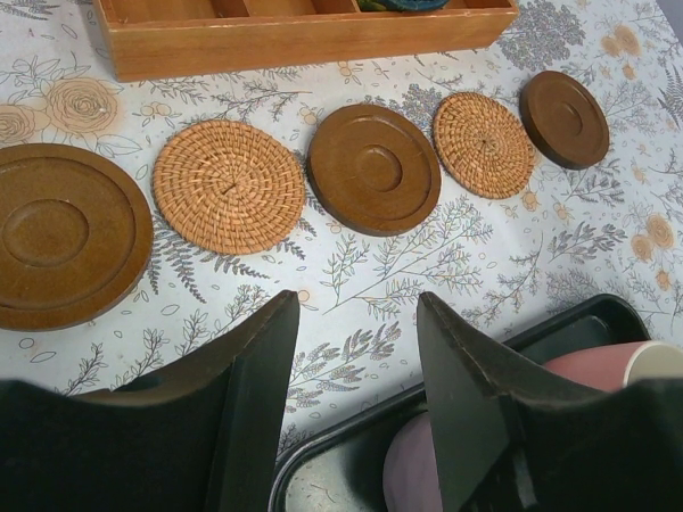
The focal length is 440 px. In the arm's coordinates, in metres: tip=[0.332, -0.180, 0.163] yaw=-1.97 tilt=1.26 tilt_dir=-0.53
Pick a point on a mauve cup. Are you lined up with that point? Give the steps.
Mauve cup: pixel (610, 366)
Where the gripper would land if it went straight down: (268, 352)
Error right in the image: about 0.183 m
Error up in the image: about -0.011 m
Image right, in the arm's axes = (cos(yaw), sin(yaw)) = (cos(-1.97), sin(-1.97)) = (-0.389, -0.921)
Image up, in the arm's axes = (-sin(yaw), cos(yaw)) = (0.921, -0.389)
Move = error right * image right + error up * image up = 0.183 * (-0.389, -0.921) + (-0.011) * (0.921, -0.389) = (-0.081, -0.164) m
New position = tip + move = (0.332, -0.180) + (-0.081, -0.164) = (0.251, -0.344) m
Distance to move = sqrt((-0.081)^2 + (-0.164)^2) = 0.183 m
Lined up (within 0.02 m)? 0.183 >= 0.02, so no
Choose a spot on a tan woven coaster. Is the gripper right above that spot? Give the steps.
Tan woven coaster: pixel (229, 184)
Where the gripper would land if it went straight down: (268, 352)
Error right in the image: about -0.037 m
Error up in the image: about 0.107 m
Image right, in the arm's axes = (cos(yaw), sin(yaw)) = (cos(-1.97), sin(-1.97)) = (-0.389, -0.921)
Image up, in the arm's axes = (-sin(yaw), cos(yaw)) = (0.921, -0.389)
Move = error right * image right + error up * image up = -0.037 * (-0.389, -0.921) + 0.107 * (0.921, -0.389) = (0.113, -0.008) m
New position = tip + move = (0.332, -0.180) + (0.113, -0.008) = (0.445, -0.188) m
Distance to move = sqrt(0.113^2 + (-0.008)^2) = 0.113 m
Lined up (within 0.02 m)? 0.113 >= 0.02, so no
